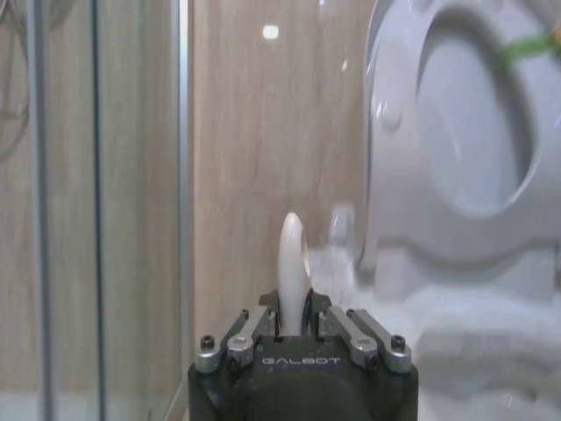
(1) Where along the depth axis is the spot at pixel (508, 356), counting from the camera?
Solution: 46.7 cm.
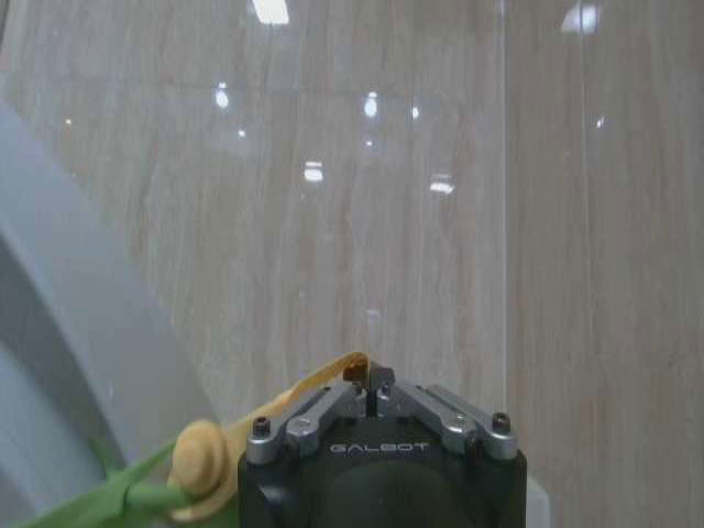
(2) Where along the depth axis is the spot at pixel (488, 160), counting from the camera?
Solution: 69.6 cm.
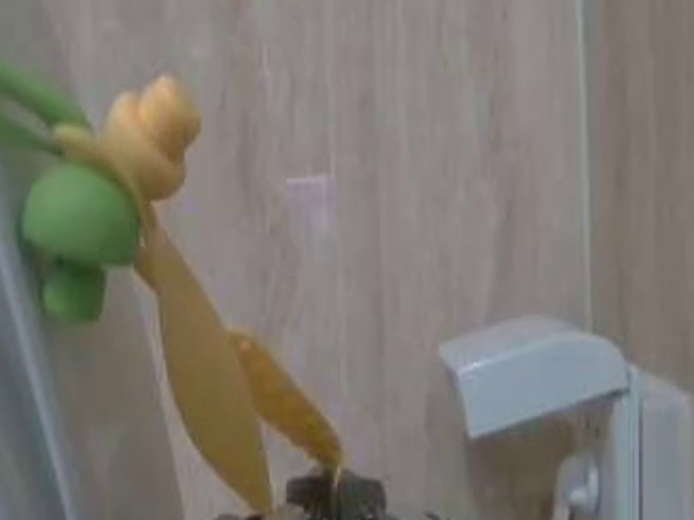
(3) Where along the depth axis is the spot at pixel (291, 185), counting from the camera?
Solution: 52.3 cm.
